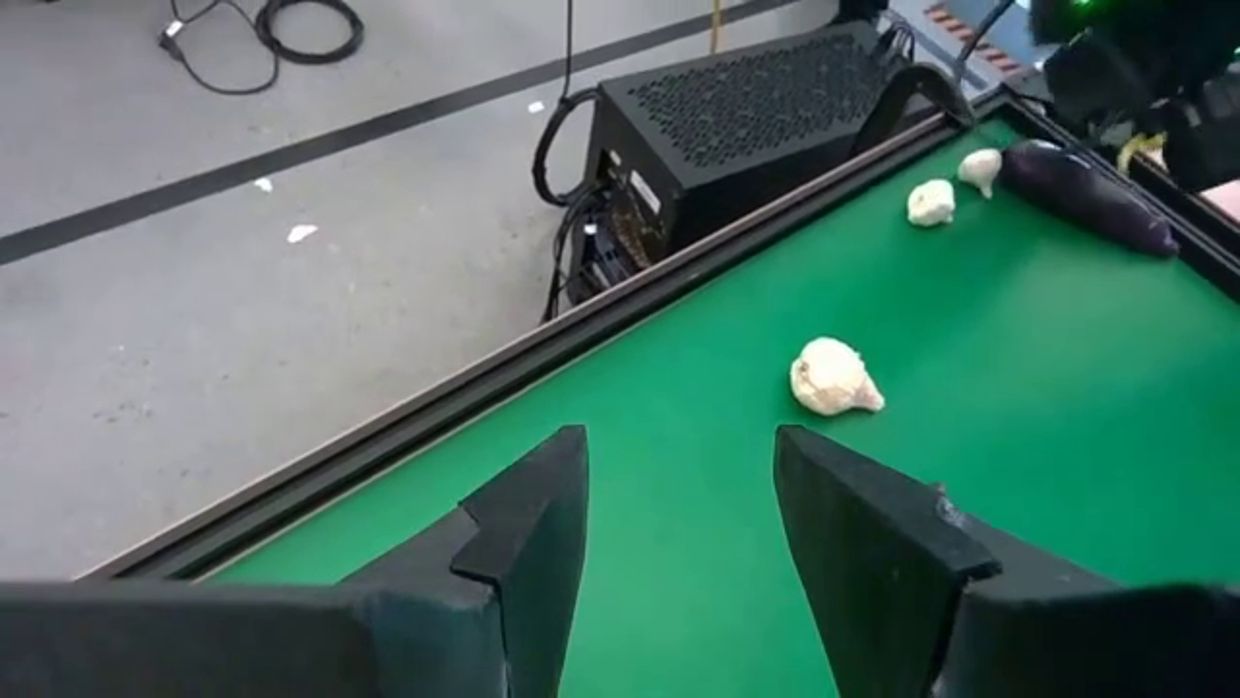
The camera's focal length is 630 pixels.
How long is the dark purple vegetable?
~16.1 centimetres
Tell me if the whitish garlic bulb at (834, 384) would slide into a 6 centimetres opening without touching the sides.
Yes
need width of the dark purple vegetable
~4.3 centimetres
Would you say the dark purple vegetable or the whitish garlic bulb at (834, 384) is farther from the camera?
The dark purple vegetable
